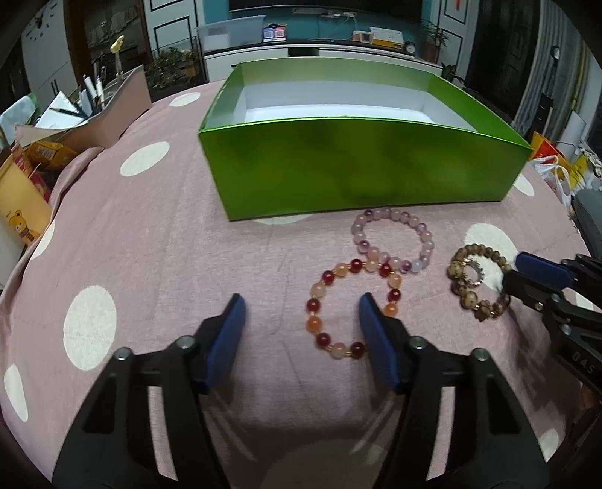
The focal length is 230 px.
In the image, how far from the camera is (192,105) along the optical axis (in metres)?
0.32

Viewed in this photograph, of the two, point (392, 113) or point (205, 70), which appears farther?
point (205, 70)

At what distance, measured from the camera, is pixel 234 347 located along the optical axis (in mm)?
95

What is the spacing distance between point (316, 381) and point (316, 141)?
0.413ft

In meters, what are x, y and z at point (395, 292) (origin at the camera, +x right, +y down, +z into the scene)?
(0.056, 0.032, 0.126)

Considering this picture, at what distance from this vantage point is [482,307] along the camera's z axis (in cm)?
11.3

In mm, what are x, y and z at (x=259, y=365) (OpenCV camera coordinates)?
(-22, 66, 106)

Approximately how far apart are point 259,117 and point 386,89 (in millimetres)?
186

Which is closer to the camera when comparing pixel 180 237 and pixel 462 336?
pixel 462 336

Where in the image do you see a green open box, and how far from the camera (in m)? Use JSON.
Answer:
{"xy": [361, 166], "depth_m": 0.134}

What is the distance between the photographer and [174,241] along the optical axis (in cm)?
15.3

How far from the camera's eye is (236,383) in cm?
10.0

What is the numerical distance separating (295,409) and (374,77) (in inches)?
14.15

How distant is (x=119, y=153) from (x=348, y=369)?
376 millimetres

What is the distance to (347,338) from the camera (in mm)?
115

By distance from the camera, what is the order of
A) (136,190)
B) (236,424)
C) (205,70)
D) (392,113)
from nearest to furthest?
1. (236,424)
2. (136,190)
3. (392,113)
4. (205,70)

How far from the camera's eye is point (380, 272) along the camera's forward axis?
13.6 cm

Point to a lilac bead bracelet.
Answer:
(391, 239)

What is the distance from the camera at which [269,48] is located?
4.024ft
